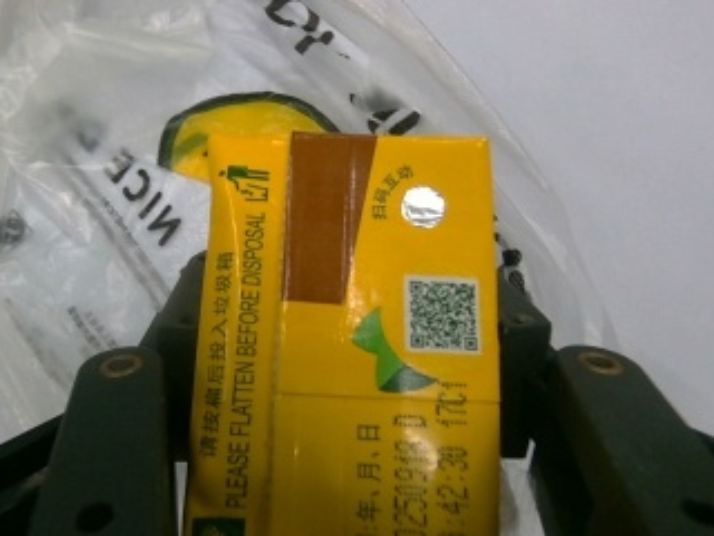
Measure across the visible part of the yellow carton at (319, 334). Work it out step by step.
True size ≈ 4.4 cm
Edge pixels: (201, 334), (494, 334)
Apparent size = 494 − 201 = 293 px
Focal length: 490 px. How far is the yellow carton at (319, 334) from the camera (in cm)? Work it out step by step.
Distance = focal length × true size ÷ apparent size = 490 × 4.4 ÷ 293 = 7.4 cm
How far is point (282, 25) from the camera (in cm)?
22.9
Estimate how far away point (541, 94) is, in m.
0.222
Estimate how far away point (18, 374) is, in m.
0.198
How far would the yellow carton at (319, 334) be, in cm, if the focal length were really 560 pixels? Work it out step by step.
Distance = focal length × true size ÷ apparent size = 560 × 4.4 ÷ 293 = 8.4 cm
